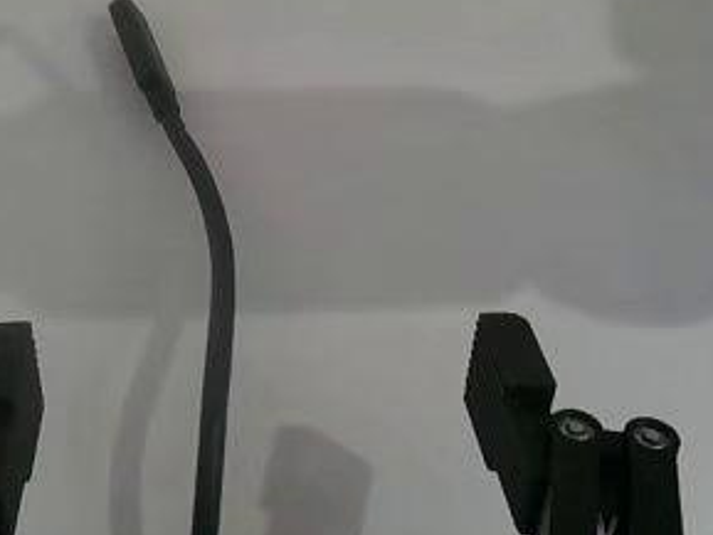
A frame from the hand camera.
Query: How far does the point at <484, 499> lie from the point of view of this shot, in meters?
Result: About 0.218 meters
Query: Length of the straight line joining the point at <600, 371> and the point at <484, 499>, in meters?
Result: About 0.044 meters
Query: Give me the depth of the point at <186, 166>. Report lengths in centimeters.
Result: About 25.5 centimeters
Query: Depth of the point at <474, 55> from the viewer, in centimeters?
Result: About 29.2 centimeters
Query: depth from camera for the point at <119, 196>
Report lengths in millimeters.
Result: About 253 millimeters
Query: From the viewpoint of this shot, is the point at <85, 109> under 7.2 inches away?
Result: No
